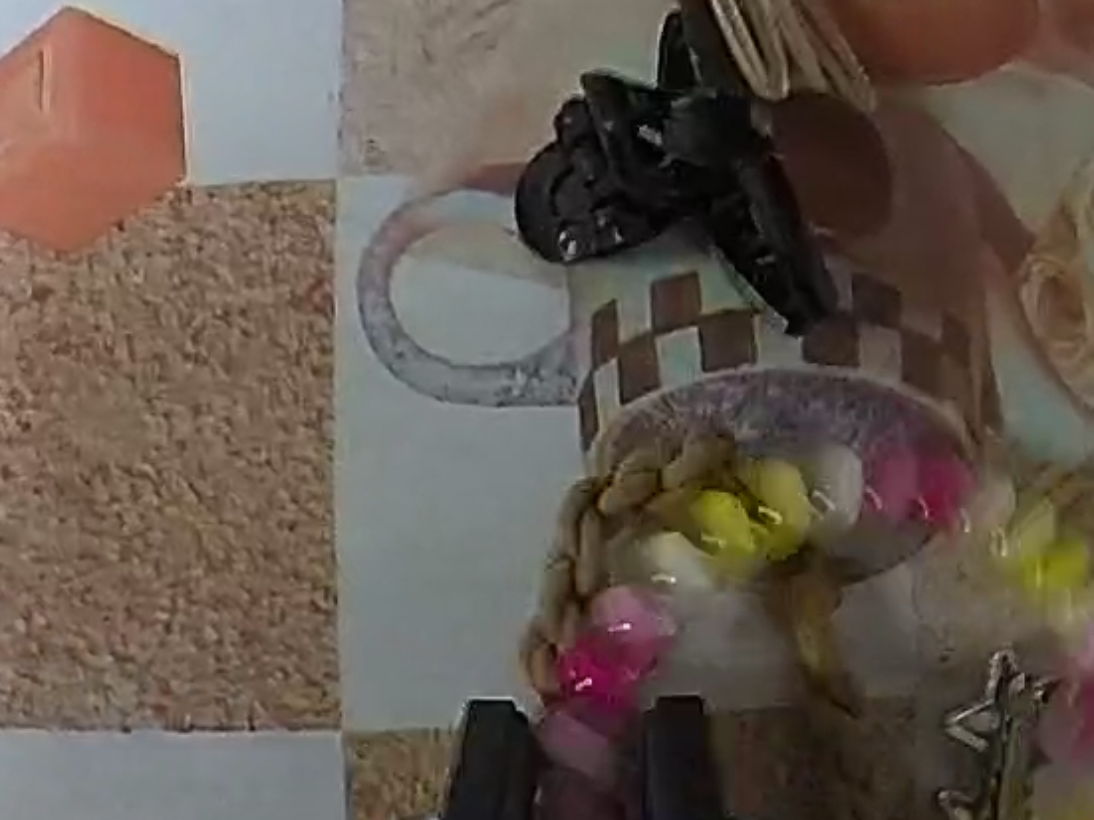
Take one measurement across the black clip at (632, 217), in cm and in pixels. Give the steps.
Actual span ≈ 2.9 cm
Edges: (542, 257), (775, 156)
Apparent span = √((775 − 542)² + (257 − 156)²) = 254 px
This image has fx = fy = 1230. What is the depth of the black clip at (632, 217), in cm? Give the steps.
Distance = focal length × actual span / apparent span = 1230 × 2.9 / 254 = 14.0 cm
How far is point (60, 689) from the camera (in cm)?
12.7
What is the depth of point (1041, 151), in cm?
15.4
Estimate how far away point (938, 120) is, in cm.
15.3
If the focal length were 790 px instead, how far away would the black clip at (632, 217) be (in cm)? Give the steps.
Distance = focal length × actual span / apparent span = 790 × 2.9 / 254 = 9.0 cm
